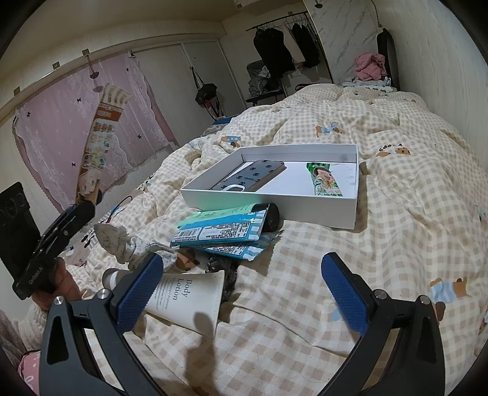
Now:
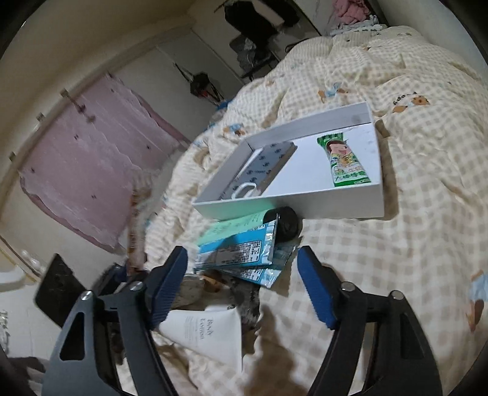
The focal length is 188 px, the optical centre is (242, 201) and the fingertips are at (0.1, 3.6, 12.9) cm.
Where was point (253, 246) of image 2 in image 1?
[241, 226]
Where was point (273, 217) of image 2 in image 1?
[262, 207]
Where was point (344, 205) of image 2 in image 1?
[323, 211]
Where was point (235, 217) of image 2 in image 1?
[219, 209]
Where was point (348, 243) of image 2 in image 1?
[323, 239]
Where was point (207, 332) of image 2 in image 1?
[182, 294]
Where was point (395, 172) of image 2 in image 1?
[368, 199]
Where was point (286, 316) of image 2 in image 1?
[265, 291]
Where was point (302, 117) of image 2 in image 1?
[296, 144]
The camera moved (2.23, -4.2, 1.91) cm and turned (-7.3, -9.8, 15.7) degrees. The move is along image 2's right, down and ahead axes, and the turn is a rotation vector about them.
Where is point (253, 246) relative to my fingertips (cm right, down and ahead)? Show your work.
In image 1: (241, 226)
Lens distortion: small
Corrected for the turn = (241, 226) rotated by (7.3, 9.8, -15.7) degrees = (277, 197)
Disparity in y = 197 - 246 = -49 px
Pixels from centre = 197 - 201 = -4 px
Depth = (focal length × move down - pixels from centre × move ahead) / disparity = (188 × (-4.2) - (-4) × 1.91) / (-49) = (-789.6 - (-7.64)) / (-49) = -781.96 / (-49) = 16.0 cm
Right of the camera = (x - centre x) × depth / focal length = (253 - 242) × 16.0 / 188 = 0.9 cm
Down from the camera = (y - centre y) × depth / focal length = (246 - 201) × 16.0 / 188 = 3.8 cm
From the fingertips = (right, down, depth) - fingertips = (0.9, 3.8, 16.0) - (0.1, 3.6, 12.9) = (0.8, 0.2, 3.1) cm
Is that point where the fingertips would close? no
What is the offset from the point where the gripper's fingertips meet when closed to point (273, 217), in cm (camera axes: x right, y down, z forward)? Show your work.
In image 1: (262, 207)
Lens distortion: small
Corrected for the turn = (262, 207) rotated by (7.3, 9.8, -15.7) degrees = (293, 173)
Disparity in y = 173 - 217 = -44 px
Pixels from centre = 173 - 201 = -28 px
Depth = (focal length × move down - pixels from centre × move ahead) / disparity = (188 × (-4.2) - (-28) × 1.91) / (-44) = (-789.6 - (-53.48)) / (-44) = -736.12 / (-44) = 16.7 cm
Right of the camera = (x - centre x) × depth / focal length = (273 - 242) × 16.7 / 188 = 2.8 cm
Down from the camera = (y - centre y) × depth / focal length = (217 - 201) × 16.7 / 188 = 1.4 cm
From the fingertips = (right, down, depth) - fingertips = (2.8, 1.4, 16.7) - (0.1, 3.6, 12.9) = (2.7, -2.2, 3.8) cm
Is that point where the fingertips would close? no
